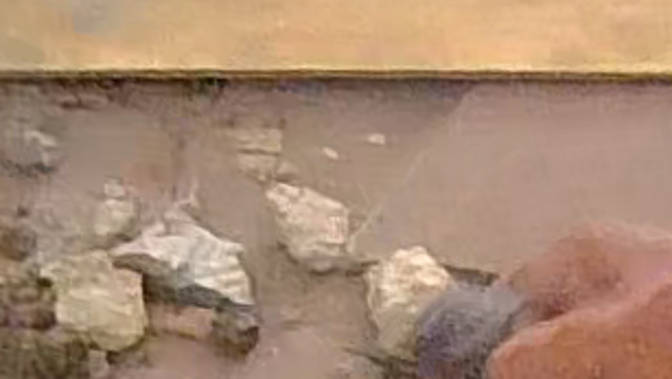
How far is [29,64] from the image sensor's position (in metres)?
0.540

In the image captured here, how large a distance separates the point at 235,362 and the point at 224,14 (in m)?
0.152

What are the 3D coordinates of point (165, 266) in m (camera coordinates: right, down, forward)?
(-0.062, 0.028, 0.487)

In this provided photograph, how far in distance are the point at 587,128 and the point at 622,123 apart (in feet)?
0.046

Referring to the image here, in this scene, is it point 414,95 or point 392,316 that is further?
point 414,95

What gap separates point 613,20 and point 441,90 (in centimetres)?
7.8

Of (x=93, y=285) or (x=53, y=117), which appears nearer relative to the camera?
(x=93, y=285)

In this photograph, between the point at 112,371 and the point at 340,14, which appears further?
the point at 340,14

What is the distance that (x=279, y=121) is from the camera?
0.535 m

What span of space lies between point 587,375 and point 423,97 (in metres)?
0.190

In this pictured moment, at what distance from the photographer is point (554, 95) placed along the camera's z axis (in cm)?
53.3

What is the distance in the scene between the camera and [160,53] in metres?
0.539

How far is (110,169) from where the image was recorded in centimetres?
52.5

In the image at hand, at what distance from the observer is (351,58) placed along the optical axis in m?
0.536

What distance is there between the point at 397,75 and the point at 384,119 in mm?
18

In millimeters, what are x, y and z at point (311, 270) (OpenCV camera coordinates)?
(-9, 30, 488)

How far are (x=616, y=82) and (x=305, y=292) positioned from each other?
15.4cm

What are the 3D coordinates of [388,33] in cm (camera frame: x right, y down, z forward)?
(2.1, -6.3, 54.1)

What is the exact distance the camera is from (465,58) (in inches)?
20.97

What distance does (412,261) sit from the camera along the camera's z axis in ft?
1.571

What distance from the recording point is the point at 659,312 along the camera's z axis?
1.196 ft
